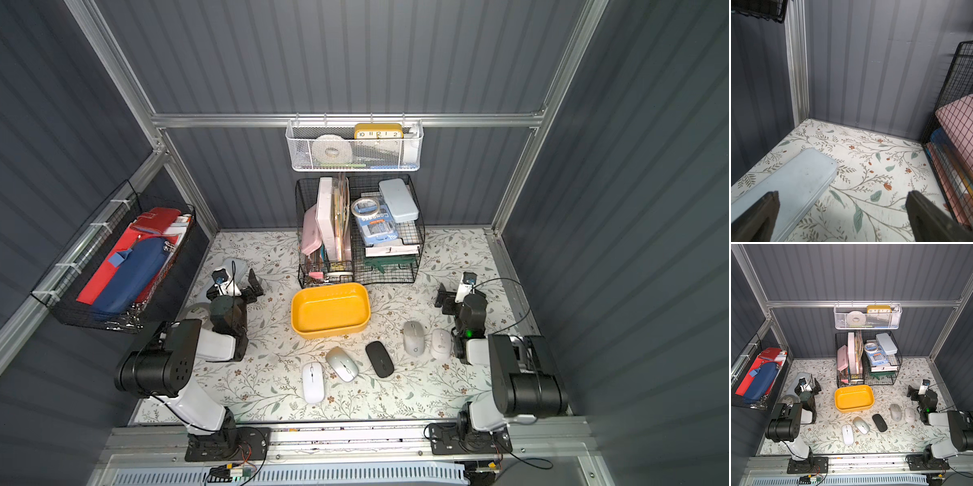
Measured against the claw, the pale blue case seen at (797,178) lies left.
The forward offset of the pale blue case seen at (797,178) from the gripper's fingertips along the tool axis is 11.1 cm.
